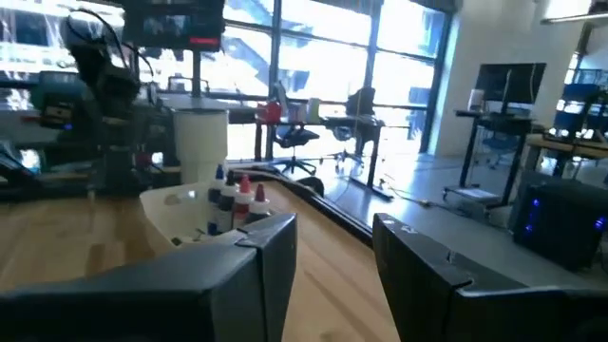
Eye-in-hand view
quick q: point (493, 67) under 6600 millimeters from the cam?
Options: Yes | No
Yes
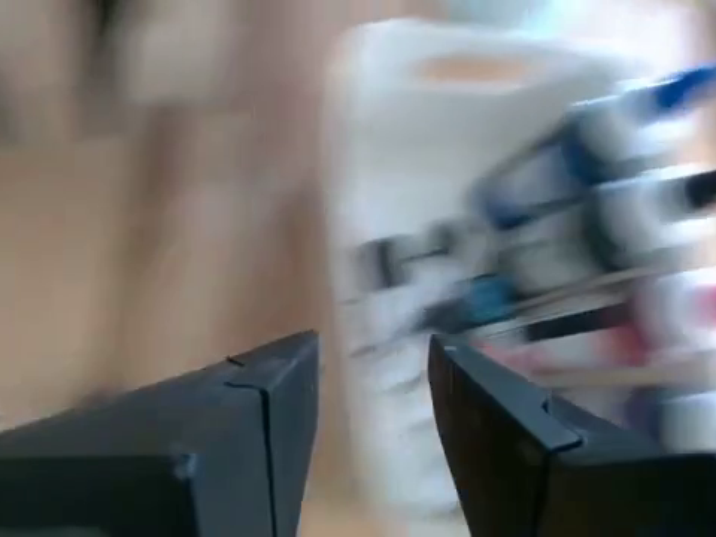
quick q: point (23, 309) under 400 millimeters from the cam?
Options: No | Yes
Yes
